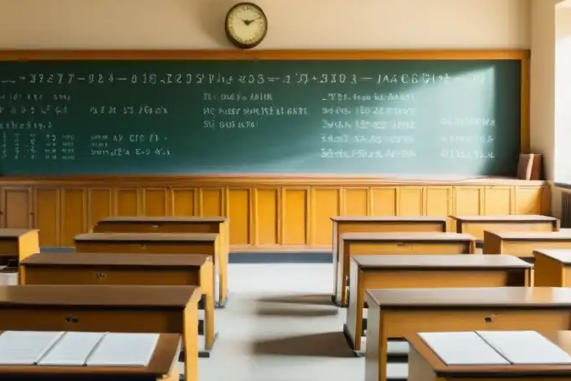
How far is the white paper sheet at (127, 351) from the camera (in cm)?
197.7
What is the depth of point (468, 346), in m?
2.068
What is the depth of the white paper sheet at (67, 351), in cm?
198.1
